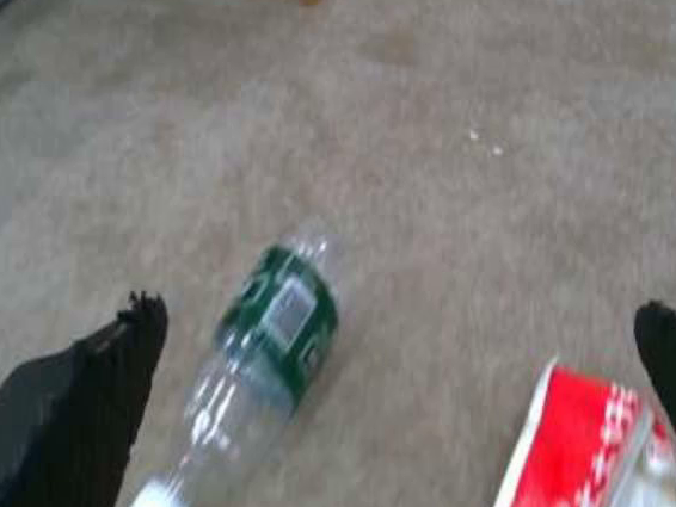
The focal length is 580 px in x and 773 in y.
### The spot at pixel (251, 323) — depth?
0.333 meters

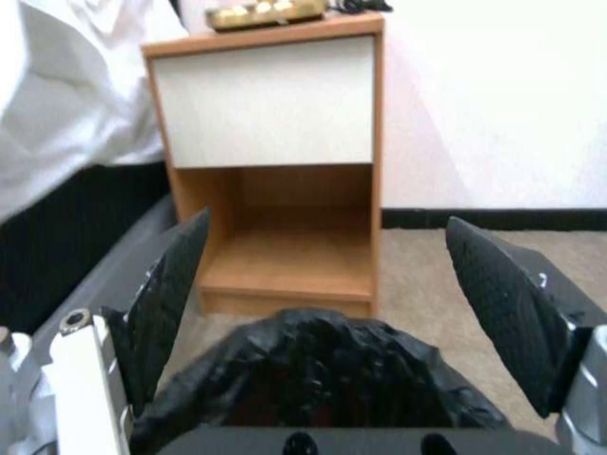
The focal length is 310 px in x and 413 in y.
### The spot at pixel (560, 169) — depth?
0.772 meters

